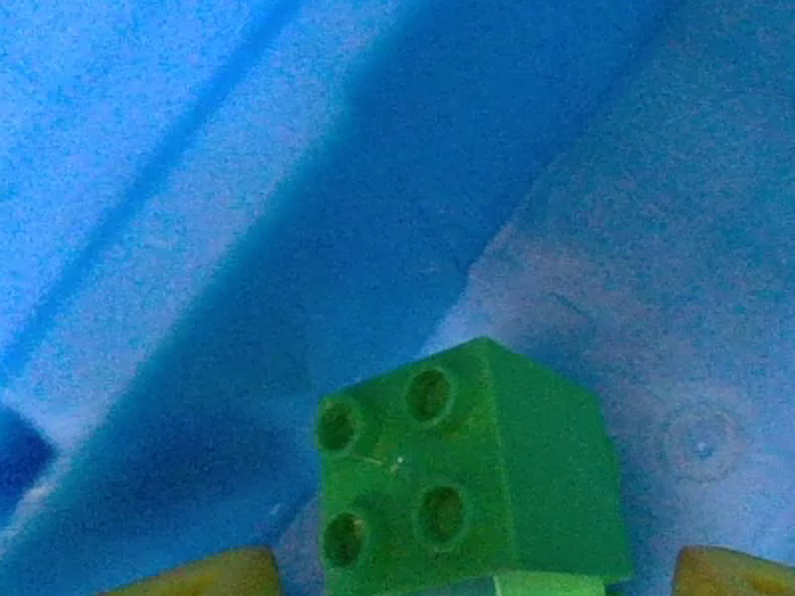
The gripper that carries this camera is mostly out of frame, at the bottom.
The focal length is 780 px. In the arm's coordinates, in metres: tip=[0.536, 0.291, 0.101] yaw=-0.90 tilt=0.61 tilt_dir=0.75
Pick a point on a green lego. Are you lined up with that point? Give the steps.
Green lego: pixel (462, 499)
Spot straight below the gripper: (477, 577)
Error right in the picture ~ -0.003 m
Error up in the picture ~ 0.010 m
Picture right, in the arm's axes = (cos(yaw), sin(yaw)) = (cos(-0.90), sin(-0.90)) = (0.622, -0.783)
Picture up, in the arm's axes = (-sin(yaw), cos(yaw)) = (0.783, 0.622)
Move = error right * picture right + error up * picture up = -0.003 * (0.622, -0.783) + 0.010 * (0.783, 0.622) = (0.006, 0.009) m
Goal = tip + move = (0.536, 0.291) + (0.006, 0.009) = (0.542, 0.300) m
Distance to move = sqrt(0.006**2 + 0.009**2) = 0.011 m
Lined up (within 0.02 m)? 0.011 < 0.02, so yes
